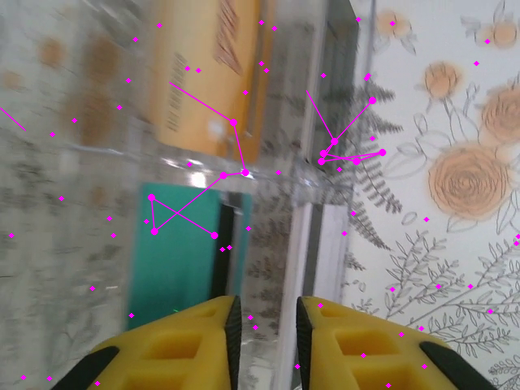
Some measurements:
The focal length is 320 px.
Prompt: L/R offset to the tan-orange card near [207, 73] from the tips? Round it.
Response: Left 2 cm.

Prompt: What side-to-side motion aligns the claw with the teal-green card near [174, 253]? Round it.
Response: Left 3 cm.

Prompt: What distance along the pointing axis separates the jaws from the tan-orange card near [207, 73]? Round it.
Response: About 5 cm.

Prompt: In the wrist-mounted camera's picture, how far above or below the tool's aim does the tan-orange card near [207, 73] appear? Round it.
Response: Up 6 cm.

